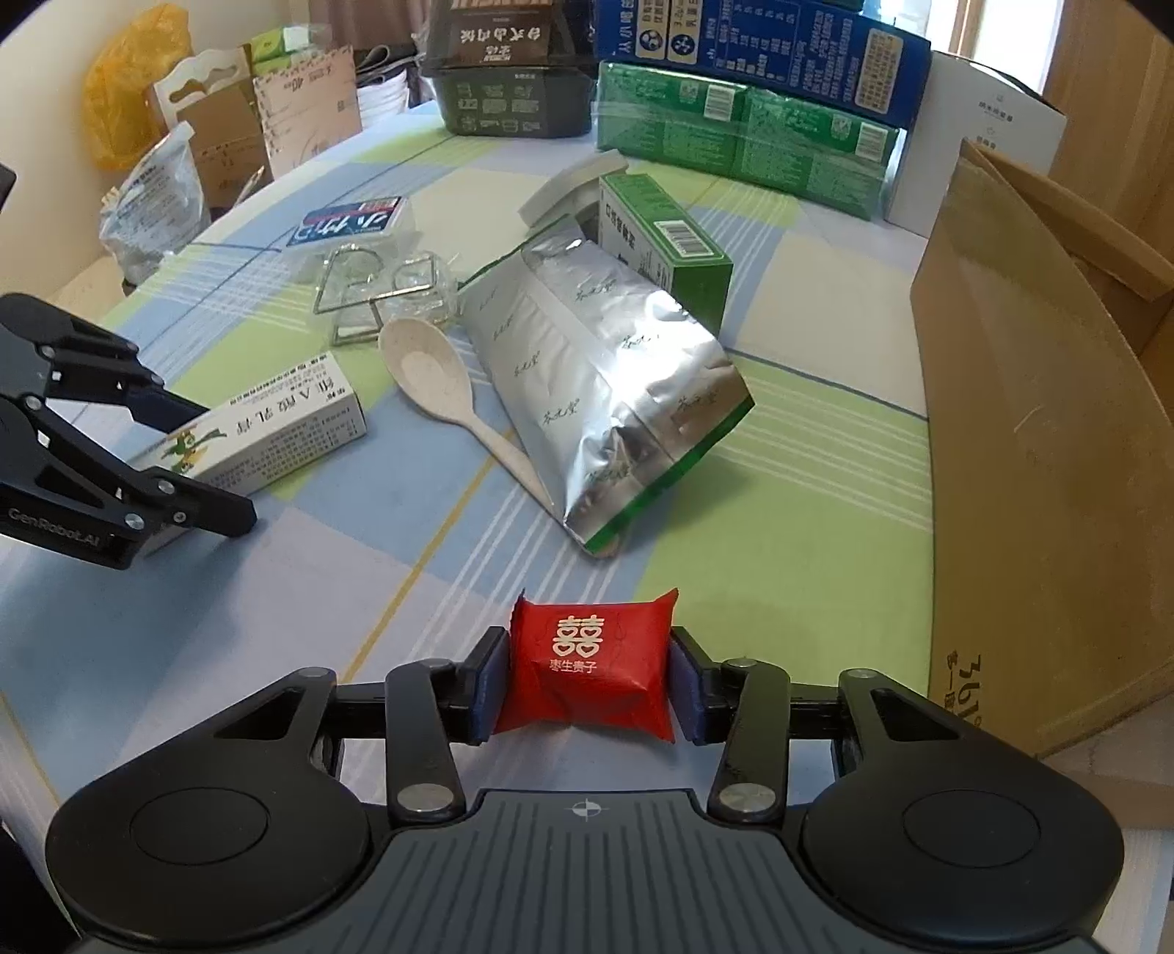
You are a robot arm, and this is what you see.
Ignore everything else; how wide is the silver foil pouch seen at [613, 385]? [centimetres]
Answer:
The silver foil pouch seen at [613, 385]: about 8.4 centimetres.
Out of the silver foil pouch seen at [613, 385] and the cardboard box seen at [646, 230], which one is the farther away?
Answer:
The cardboard box is further away.
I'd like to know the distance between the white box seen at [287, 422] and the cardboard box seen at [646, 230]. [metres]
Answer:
About 0.197 metres, straight-line.
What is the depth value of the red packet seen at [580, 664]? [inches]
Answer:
4.9 inches from the camera.
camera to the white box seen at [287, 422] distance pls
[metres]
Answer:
0.211 metres or so.
